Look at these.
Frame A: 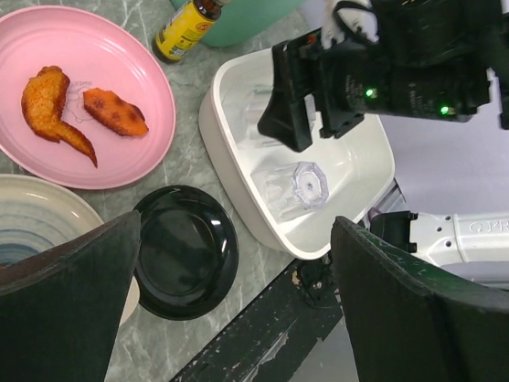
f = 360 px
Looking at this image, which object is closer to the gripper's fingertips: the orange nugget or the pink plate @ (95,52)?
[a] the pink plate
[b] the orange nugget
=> b
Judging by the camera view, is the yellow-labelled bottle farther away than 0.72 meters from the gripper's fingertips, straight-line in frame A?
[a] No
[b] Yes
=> a
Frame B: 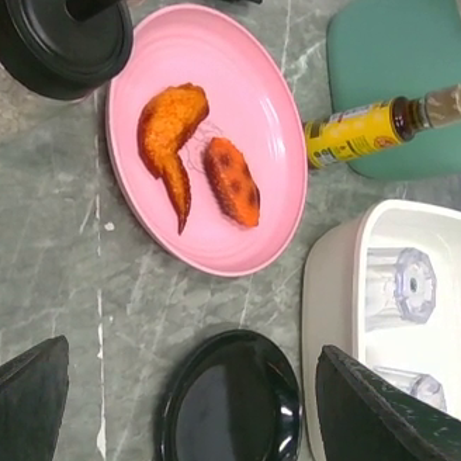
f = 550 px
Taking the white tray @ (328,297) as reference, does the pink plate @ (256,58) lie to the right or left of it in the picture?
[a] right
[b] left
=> b
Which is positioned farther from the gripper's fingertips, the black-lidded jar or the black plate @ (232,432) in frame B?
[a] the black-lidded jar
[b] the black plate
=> b
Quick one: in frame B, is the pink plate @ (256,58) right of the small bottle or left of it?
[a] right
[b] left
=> b
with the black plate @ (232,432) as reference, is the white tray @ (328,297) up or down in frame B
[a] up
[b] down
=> a
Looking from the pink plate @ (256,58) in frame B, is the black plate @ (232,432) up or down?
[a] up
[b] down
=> b
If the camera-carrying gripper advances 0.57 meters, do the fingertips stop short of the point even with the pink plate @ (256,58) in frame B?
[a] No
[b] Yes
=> a
